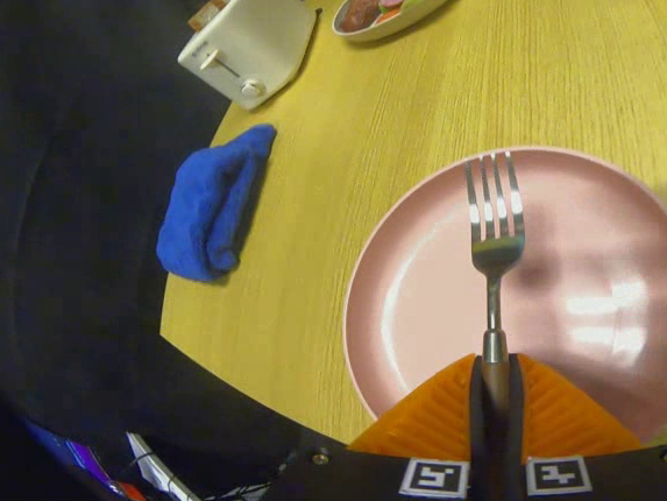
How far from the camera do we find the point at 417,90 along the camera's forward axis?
0.942 ft

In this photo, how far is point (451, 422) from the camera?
97 mm

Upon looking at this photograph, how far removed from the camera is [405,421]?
0.10 metres

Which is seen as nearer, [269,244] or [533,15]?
[533,15]

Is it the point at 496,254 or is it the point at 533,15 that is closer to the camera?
the point at 496,254

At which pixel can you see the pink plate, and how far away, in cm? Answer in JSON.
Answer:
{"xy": [608, 288], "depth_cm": 14.3}

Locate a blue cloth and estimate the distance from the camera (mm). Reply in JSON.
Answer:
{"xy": [212, 203], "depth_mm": 384}

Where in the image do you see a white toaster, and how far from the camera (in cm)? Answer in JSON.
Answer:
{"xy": [249, 39], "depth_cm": 39.0}

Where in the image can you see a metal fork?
[494, 224]

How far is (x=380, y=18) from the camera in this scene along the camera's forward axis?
0.36 meters

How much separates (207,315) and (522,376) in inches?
15.19

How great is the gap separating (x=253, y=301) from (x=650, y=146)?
348 millimetres

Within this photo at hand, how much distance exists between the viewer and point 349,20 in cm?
37.7

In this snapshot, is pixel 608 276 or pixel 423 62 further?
pixel 423 62

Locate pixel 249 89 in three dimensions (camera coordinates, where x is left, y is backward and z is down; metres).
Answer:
(0.125, -0.445, -0.220)

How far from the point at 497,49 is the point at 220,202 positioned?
30.9 centimetres

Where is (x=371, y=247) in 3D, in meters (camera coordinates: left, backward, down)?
(-0.023, -0.226, -0.002)

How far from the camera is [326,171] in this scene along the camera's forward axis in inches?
13.09

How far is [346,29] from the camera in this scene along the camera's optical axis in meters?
0.38

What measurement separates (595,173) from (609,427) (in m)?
0.14

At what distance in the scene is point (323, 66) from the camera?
42.2 centimetres
